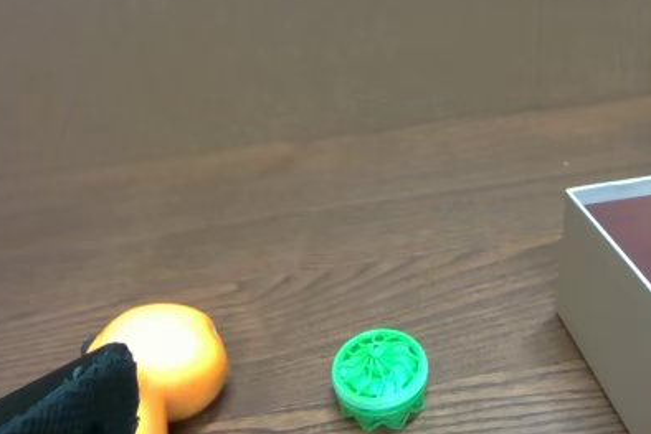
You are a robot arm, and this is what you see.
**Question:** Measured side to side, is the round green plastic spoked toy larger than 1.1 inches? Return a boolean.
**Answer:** True

